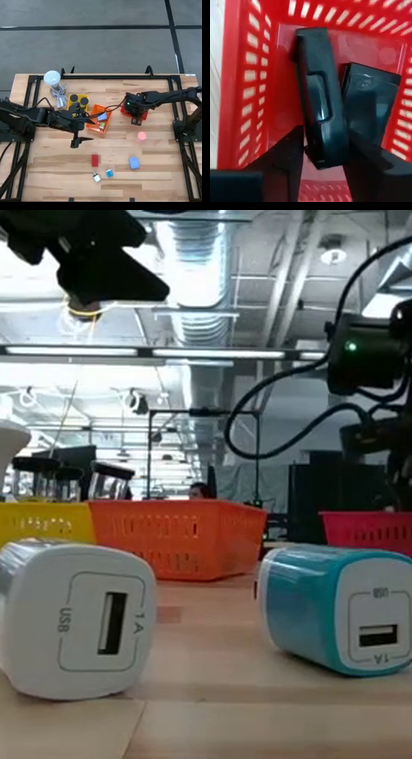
Prompt: Where's the red basket seen at (243,84) relative to you, gripper frame, all three ways in m?
Response: Roughly 0.033m left, 0.038m up and 0.031m back.

